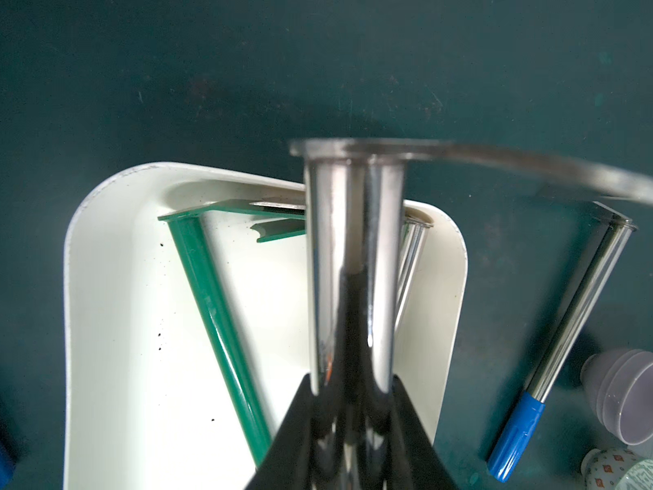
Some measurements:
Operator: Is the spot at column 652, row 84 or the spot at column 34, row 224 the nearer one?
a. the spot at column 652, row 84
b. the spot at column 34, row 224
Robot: b.
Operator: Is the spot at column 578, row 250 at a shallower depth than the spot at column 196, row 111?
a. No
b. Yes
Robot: a.
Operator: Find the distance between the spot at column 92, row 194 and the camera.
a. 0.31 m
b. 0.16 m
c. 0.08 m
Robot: b.
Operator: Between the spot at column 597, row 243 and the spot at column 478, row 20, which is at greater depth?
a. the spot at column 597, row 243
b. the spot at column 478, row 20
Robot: a.
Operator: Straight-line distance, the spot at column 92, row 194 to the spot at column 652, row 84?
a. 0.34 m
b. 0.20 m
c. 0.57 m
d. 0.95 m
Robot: c.
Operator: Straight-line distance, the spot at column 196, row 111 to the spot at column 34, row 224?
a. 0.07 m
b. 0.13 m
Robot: b.
